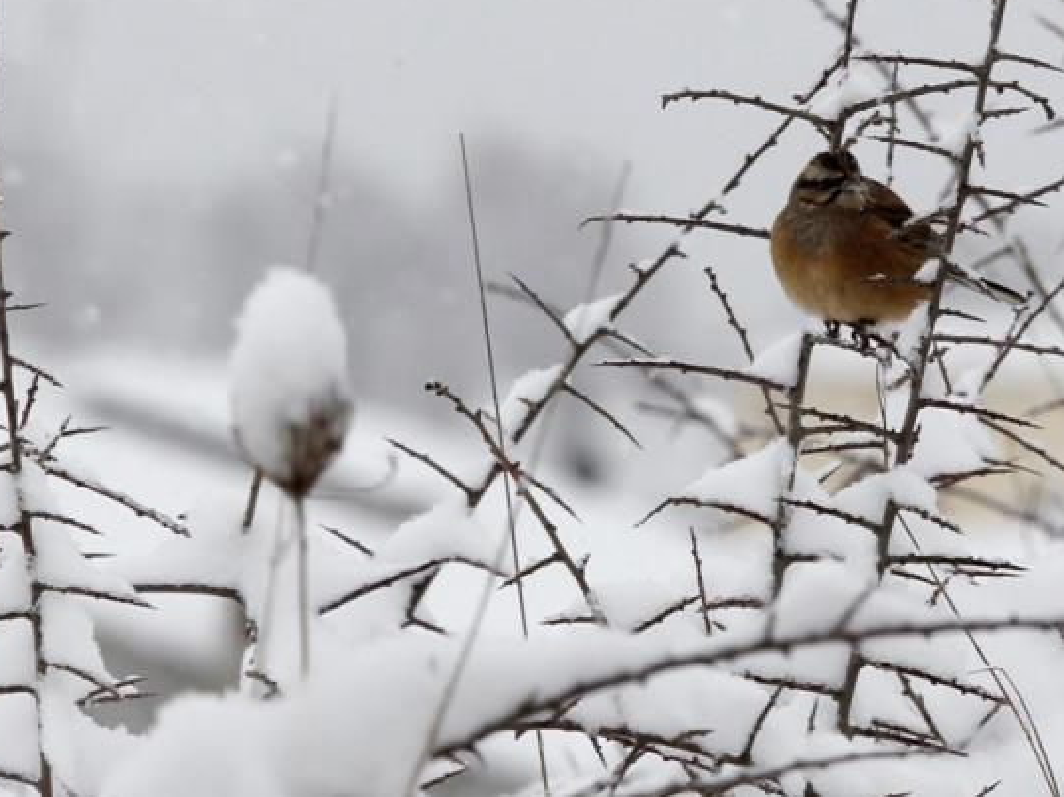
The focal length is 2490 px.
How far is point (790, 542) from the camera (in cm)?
36.6
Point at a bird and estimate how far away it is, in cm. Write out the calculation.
Location: (857, 250)
Opposite edges: (786, 204), (1021, 301)
Span in pixels = √((1021 - 786)² + (301 - 204)²) = 254 px
Actual span ≈ 7.0 cm
Distance = focal length × actual span / span in pixels = 2490 × 7.0 / 254 = 68.6 cm
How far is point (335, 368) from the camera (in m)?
0.27
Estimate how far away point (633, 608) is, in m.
0.38
